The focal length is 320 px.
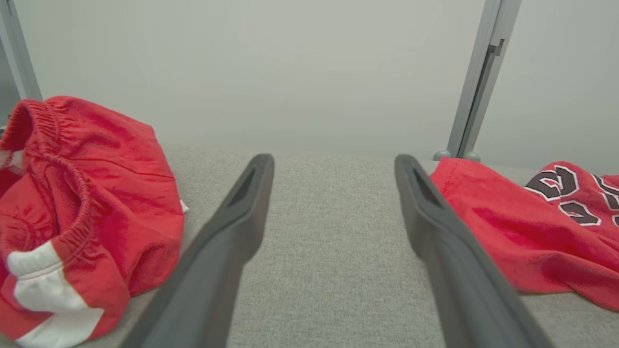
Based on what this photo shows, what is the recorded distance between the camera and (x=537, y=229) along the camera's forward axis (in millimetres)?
253

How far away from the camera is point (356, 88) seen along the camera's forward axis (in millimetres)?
672

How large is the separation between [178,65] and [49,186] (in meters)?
0.53

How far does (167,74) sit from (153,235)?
1.931 feet

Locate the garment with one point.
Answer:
[591, 229]

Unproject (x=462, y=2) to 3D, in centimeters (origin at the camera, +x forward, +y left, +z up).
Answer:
(55.1, -29.0, 32.6)

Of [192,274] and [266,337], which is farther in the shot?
[266,337]

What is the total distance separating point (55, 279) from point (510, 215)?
1.059 feet

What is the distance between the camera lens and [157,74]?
72.3 cm

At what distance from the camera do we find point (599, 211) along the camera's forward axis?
287mm

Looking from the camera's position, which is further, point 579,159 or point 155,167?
point 579,159

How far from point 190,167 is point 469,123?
0.59 metres

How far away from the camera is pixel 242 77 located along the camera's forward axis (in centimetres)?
69.8

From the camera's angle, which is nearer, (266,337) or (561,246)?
(266,337)

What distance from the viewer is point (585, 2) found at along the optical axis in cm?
51.2

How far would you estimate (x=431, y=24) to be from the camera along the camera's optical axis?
58.1 centimetres

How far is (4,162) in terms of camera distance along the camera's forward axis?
0.866 feet

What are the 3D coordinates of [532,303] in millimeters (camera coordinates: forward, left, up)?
(232, -170, -100)
